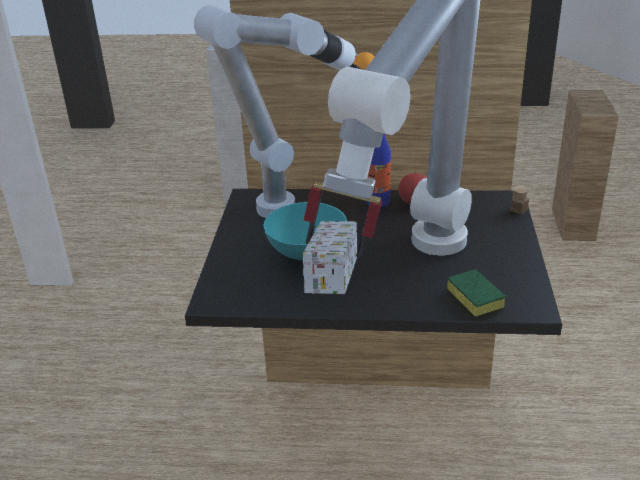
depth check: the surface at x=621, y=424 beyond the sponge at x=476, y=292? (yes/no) Yes.
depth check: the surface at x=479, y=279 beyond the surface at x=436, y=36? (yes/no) Yes.
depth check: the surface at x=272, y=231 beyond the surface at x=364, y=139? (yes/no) Yes.
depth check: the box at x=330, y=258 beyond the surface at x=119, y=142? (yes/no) No.
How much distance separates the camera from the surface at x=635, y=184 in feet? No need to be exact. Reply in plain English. 12 ft or so.
